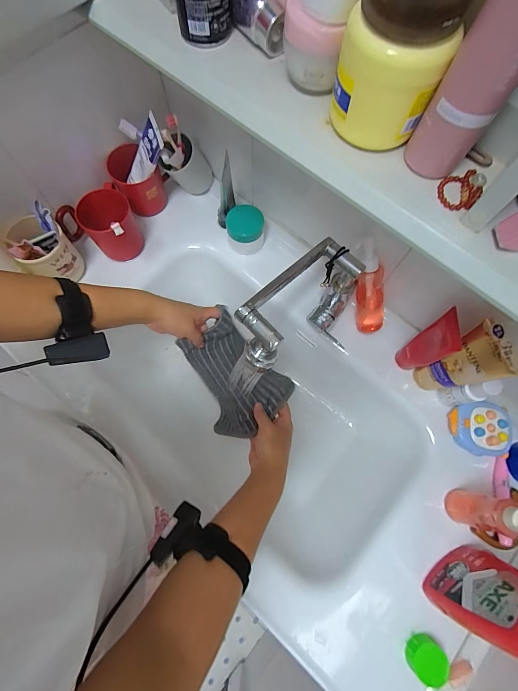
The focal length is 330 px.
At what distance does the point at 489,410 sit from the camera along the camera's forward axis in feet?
1.681

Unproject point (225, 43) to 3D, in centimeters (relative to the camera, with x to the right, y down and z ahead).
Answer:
(-3.4, -30.8, 33.4)

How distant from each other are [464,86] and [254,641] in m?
1.397

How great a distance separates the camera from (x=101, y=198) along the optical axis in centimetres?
55.4

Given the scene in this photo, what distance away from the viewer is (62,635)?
20.1 centimetres

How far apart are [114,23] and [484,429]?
0.707 meters

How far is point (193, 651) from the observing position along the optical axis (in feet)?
0.917

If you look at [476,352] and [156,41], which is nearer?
[156,41]

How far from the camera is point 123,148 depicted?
0.577 metres

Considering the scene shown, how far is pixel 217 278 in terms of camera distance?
2.118 ft

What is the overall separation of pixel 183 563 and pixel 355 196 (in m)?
0.402

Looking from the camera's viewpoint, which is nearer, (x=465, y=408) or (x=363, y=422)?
(x=465, y=408)

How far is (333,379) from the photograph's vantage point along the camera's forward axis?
65.1 cm

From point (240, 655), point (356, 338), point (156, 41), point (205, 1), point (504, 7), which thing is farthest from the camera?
point (240, 655)

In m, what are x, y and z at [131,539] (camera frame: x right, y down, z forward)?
(-0.145, 0.220, 0.372)

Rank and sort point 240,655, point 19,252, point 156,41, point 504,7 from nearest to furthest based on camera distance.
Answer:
point 504,7 < point 156,41 < point 19,252 < point 240,655

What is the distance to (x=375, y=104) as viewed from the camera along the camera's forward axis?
0.256 metres

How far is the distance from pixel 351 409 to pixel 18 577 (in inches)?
21.41

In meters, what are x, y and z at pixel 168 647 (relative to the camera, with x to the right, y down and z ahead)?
(-0.076, 0.256, 0.277)

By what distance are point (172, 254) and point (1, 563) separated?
0.548 metres

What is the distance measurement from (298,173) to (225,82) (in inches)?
10.56

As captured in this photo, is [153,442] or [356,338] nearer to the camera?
[153,442]

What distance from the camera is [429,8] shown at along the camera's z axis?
200mm
